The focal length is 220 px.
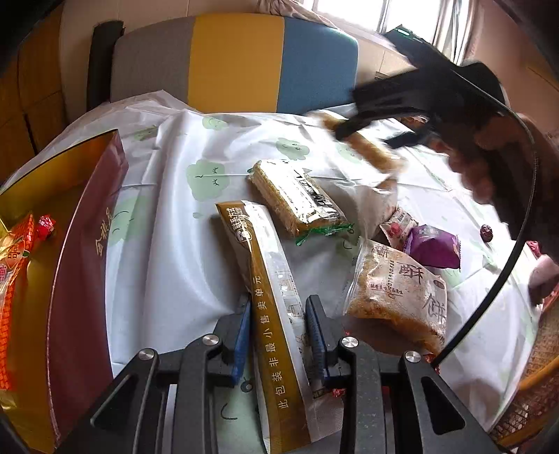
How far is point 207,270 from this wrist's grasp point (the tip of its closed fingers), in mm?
49

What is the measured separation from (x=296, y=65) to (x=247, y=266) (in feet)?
3.082

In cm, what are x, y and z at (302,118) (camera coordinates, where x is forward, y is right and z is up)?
(36.9, 5.0, 24.7)

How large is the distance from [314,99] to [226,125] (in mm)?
711

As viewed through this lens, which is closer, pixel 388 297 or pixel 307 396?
pixel 307 396

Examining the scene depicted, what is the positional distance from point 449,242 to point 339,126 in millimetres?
151

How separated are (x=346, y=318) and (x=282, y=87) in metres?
0.924

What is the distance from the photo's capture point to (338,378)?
0.214 feet

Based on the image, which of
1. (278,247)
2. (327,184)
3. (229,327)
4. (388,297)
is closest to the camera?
(229,327)

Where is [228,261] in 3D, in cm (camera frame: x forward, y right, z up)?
(14.2, -3.3, -1.2)

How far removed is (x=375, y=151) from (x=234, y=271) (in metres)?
0.157

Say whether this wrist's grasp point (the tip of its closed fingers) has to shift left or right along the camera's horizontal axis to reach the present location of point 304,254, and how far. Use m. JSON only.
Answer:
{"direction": "right", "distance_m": 0.020}

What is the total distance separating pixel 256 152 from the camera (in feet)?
0.805

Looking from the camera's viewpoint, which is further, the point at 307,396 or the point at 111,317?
the point at 111,317

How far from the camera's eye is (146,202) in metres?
0.167

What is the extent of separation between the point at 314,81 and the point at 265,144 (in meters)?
0.761

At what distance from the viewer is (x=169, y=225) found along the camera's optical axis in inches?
5.66

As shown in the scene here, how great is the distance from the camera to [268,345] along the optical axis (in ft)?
0.316

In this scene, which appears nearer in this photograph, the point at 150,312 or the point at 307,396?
the point at 307,396

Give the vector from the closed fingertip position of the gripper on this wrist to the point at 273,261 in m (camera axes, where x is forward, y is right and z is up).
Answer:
(0.000, -0.002, 0.024)

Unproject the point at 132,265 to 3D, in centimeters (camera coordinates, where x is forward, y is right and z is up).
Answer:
(12.7, -10.3, -1.5)

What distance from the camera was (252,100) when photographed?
74.4cm

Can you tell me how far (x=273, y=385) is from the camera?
83 mm

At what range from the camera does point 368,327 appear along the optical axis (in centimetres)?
12.5

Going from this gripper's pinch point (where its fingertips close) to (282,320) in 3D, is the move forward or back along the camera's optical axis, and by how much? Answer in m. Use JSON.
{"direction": "back", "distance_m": 0.026}

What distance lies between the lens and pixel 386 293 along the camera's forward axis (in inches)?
4.75

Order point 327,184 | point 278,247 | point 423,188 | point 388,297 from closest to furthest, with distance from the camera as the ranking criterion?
point 388,297 < point 278,247 < point 327,184 < point 423,188
